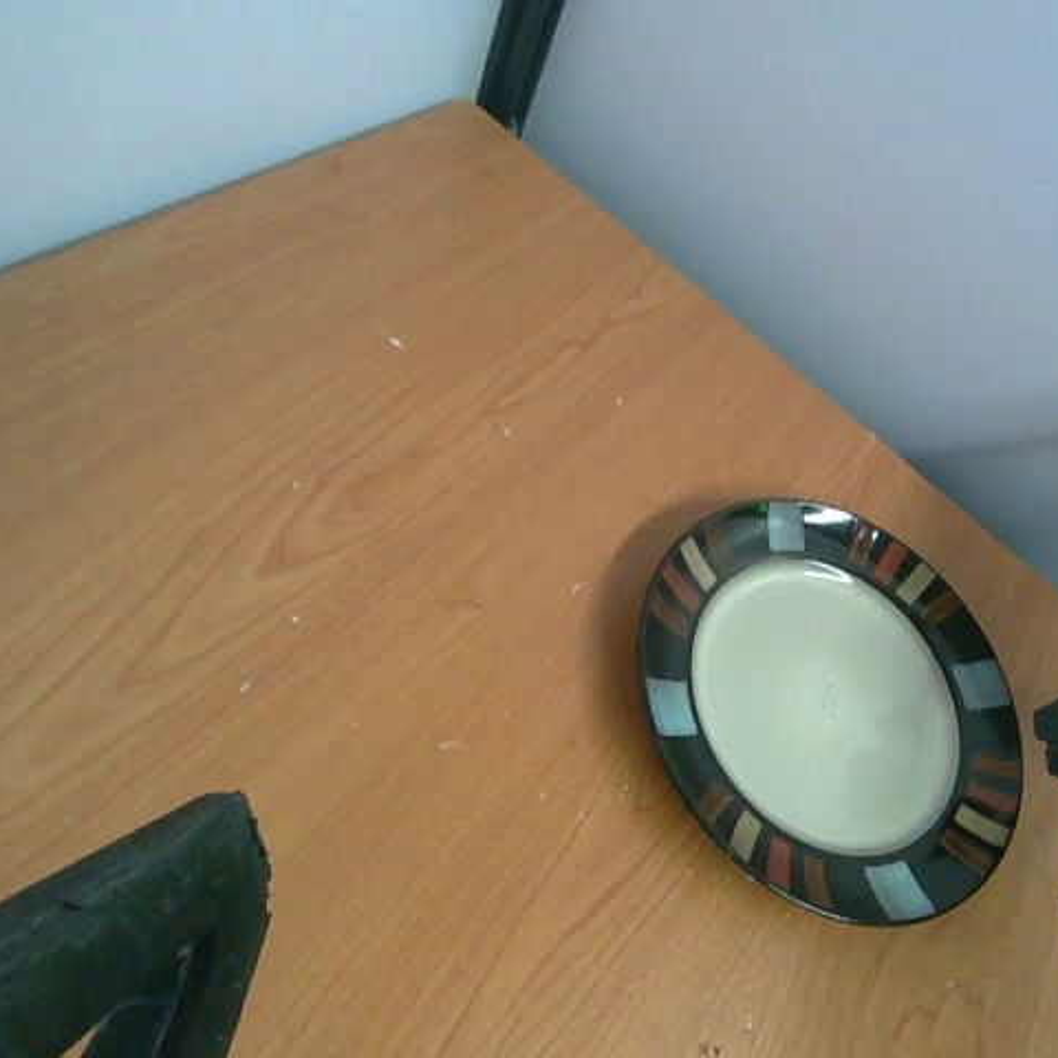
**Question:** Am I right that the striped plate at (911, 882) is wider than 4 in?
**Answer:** yes

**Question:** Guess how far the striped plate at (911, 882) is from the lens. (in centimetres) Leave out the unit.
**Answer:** 39.8

